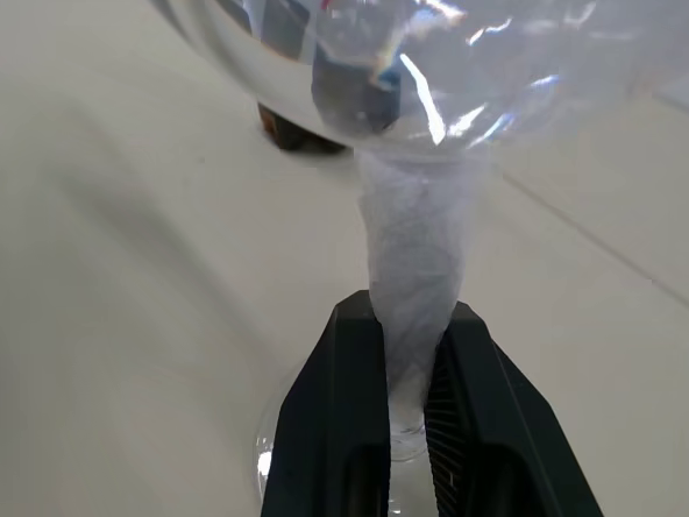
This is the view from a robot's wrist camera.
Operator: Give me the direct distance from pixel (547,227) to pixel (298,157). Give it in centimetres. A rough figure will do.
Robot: roughly 15cm
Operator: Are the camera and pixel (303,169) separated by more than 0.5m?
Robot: no
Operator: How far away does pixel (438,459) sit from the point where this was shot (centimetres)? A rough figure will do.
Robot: roughly 7cm
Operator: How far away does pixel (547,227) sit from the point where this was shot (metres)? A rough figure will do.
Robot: roughly 0.26m
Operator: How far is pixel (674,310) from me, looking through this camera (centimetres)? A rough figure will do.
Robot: roughly 23cm
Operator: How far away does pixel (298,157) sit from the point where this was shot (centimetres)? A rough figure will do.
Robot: roughly 26cm
